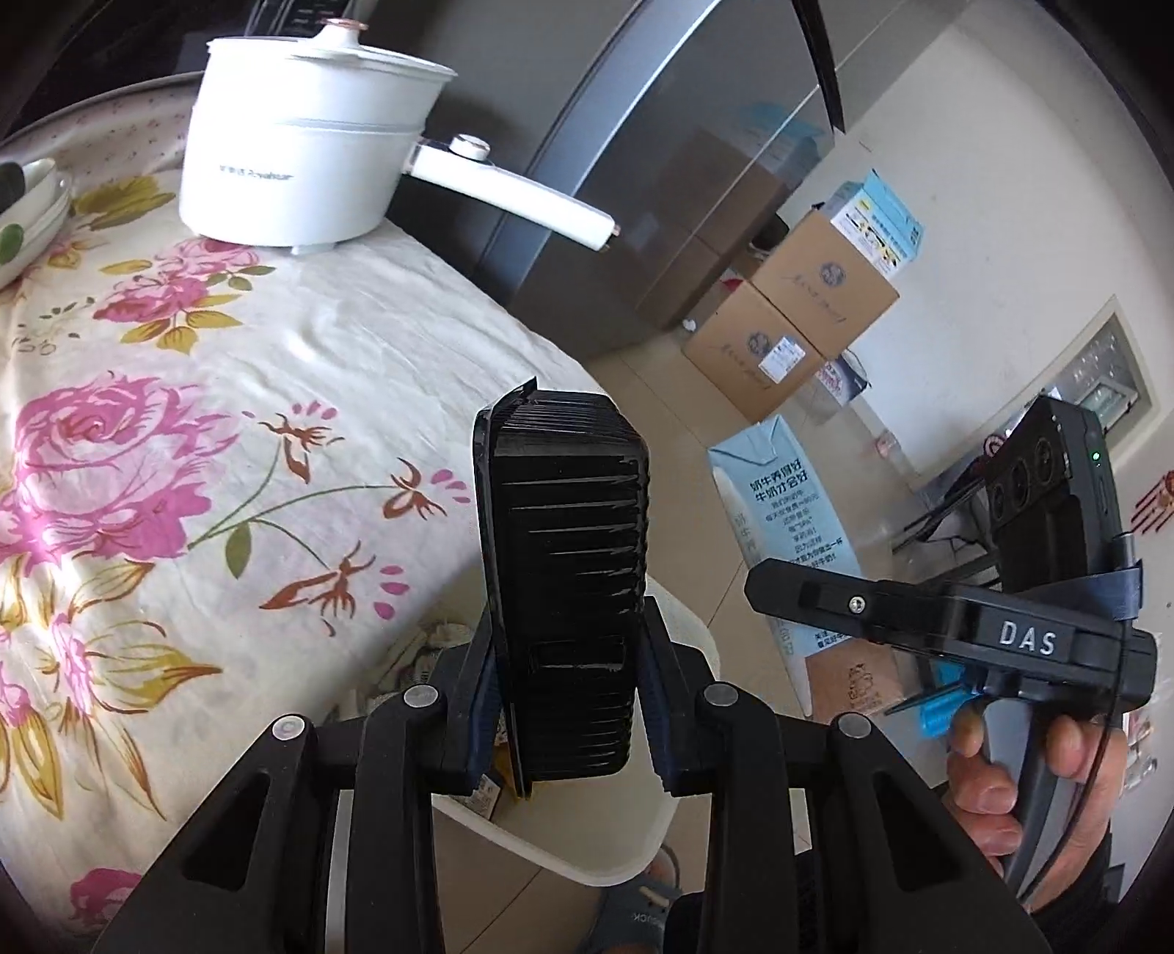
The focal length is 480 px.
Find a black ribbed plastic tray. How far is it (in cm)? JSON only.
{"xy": [560, 461], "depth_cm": 8.1}
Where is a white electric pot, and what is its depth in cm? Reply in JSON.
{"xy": [303, 137], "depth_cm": 21.6}
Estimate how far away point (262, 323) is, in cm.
24.9
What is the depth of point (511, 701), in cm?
9.4
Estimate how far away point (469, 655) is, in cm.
8.4
